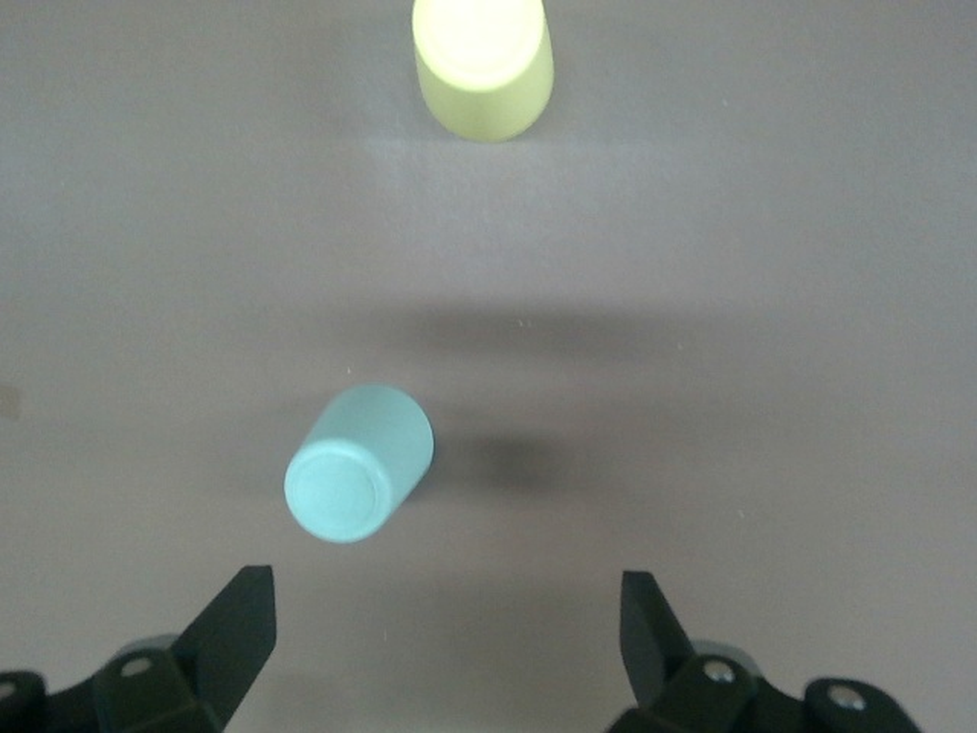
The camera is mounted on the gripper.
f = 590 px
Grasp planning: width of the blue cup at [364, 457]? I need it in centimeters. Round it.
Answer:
Looks like 6 cm.
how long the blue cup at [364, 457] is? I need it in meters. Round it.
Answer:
Around 0.10 m long.
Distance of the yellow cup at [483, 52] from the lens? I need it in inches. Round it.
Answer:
Approximately 10 in.
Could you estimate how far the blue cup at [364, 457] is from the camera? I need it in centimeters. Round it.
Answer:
About 30 cm.
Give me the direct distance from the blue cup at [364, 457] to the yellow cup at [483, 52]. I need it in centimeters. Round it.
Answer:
It comes to 19 cm.
